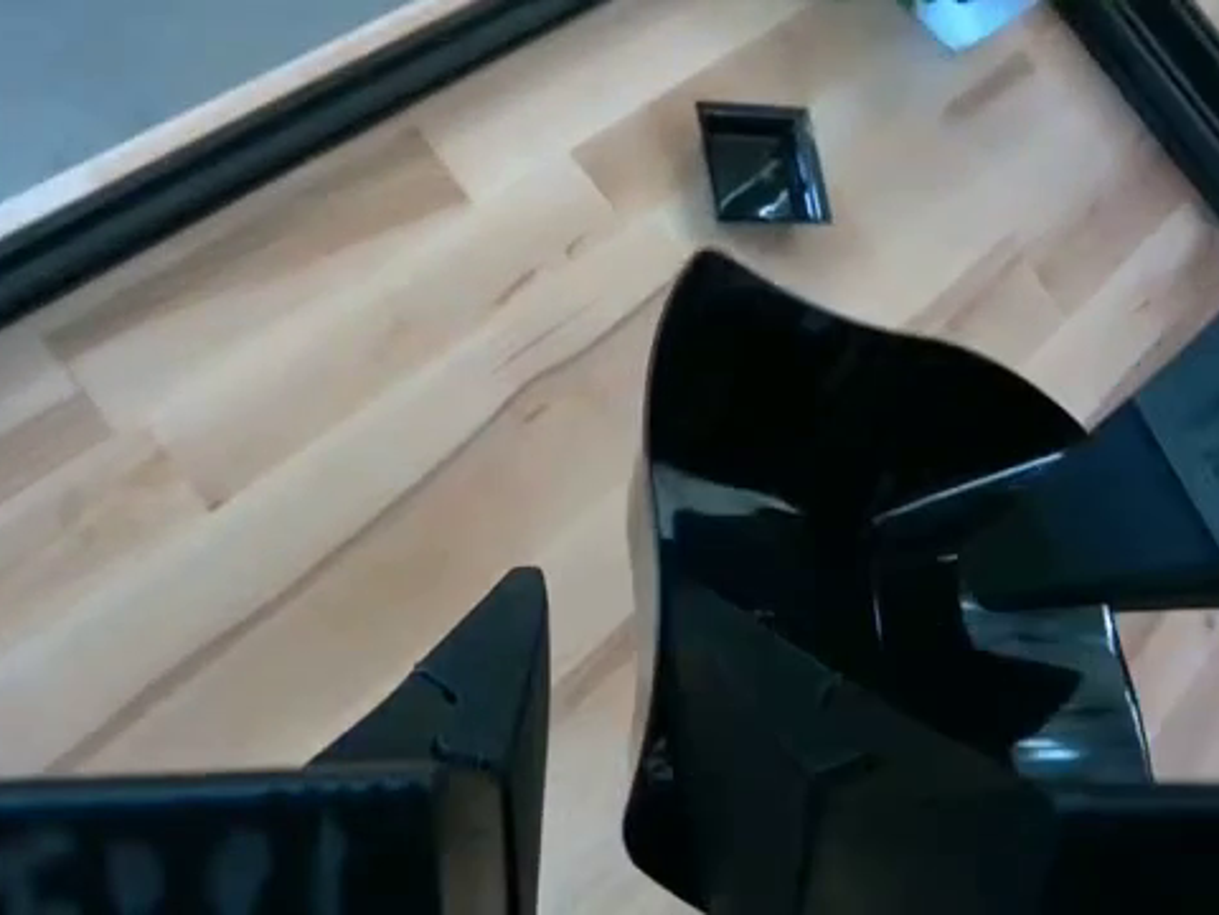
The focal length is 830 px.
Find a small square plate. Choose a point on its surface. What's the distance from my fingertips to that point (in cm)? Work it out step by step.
Where the fingertips would meet: pixel (614, 608), depth: about 11.0 cm
Small square plate: pixel (760, 166), depth: about 39.3 cm
Forward = object depth - fingertip depth = 39.3 - 11.0 = 28.3 cm
Right of the fingertips: about 9.6 cm
Down from the fingertips: about -16.2 cm
Straight-line distance = sqrt(forward^2 + right^2 + down^2) = sqrt(28.3^2 + 9.6^2 + (-16.2)^2) = 34.0 cm
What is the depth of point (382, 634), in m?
0.307
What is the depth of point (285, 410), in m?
0.315
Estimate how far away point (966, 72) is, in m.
0.460
